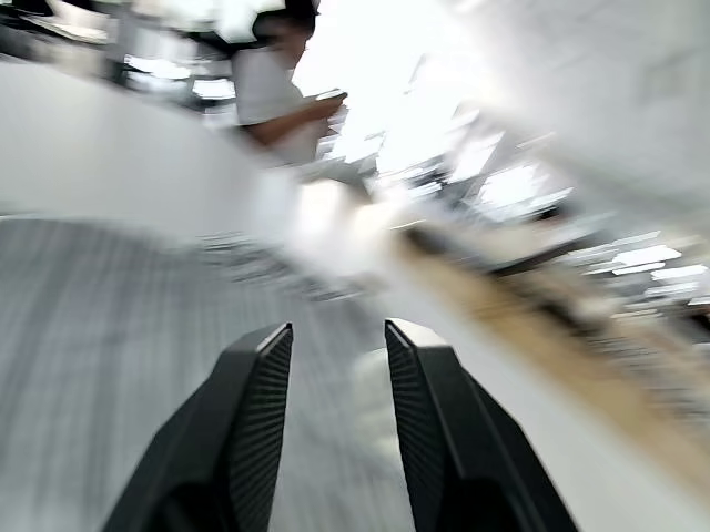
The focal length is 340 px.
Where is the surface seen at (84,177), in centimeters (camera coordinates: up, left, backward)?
(11.0, 25.9, -32.7)

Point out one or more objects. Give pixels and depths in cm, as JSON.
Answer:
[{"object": "cloth", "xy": [110, 331], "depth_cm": 19.4}]

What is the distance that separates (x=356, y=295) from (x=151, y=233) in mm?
203

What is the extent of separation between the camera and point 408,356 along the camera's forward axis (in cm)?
7.9

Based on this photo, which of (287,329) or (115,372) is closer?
(287,329)

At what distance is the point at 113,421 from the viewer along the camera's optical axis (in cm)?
15.6

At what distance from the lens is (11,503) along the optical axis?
4.66 inches

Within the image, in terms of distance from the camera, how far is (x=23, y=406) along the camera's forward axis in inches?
5.72

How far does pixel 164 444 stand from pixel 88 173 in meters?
0.39

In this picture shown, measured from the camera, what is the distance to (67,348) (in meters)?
0.17

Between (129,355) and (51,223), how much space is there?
149 mm

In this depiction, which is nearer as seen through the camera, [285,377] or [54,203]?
[285,377]

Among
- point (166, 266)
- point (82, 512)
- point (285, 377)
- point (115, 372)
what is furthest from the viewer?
point (166, 266)

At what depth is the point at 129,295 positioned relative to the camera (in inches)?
8.85

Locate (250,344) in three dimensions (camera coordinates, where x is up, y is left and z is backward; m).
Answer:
(-0.013, 0.024, -0.080)

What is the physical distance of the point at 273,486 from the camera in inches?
3.08

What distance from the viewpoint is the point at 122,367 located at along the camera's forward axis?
0.18 meters

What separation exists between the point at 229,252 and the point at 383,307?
0.558ft
